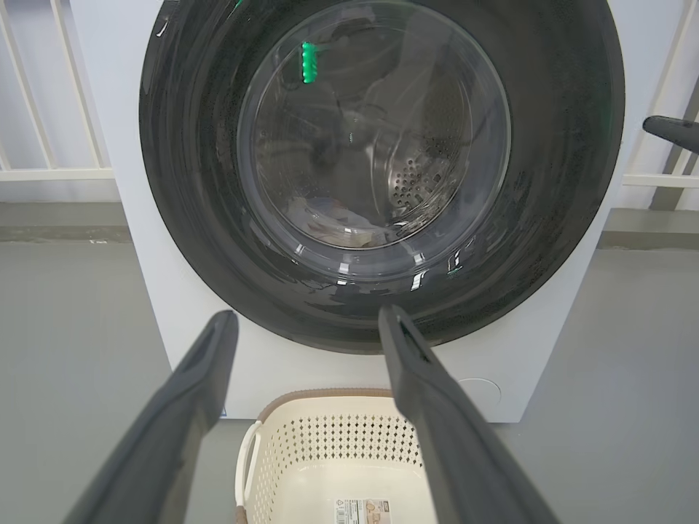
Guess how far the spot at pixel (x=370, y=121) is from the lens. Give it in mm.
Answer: Approximately 388 millimetres.
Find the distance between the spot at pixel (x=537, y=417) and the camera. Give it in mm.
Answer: 644 millimetres from the camera.
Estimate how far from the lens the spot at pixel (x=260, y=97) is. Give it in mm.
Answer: Looks like 357 millimetres.
